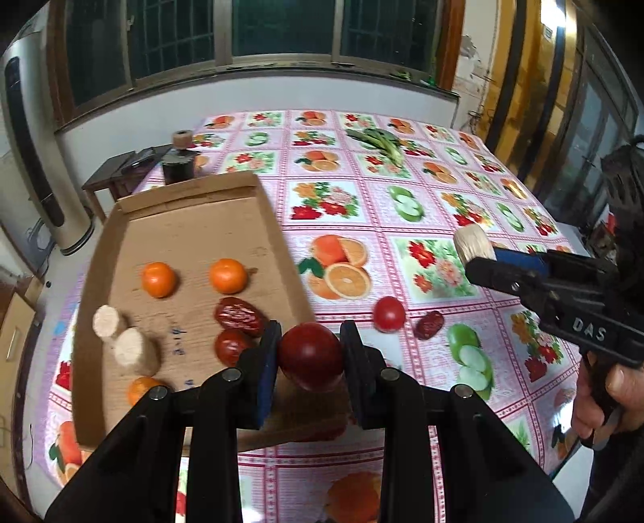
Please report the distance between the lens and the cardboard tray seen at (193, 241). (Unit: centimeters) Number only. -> 26
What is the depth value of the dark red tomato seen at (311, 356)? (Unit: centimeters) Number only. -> 10
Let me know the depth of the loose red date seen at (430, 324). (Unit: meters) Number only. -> 0.20
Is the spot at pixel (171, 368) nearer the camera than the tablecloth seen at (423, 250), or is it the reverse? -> spot at pixel (171, 368)
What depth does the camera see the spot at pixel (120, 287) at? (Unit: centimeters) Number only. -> 21
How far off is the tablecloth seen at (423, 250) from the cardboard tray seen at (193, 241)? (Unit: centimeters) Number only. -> 27
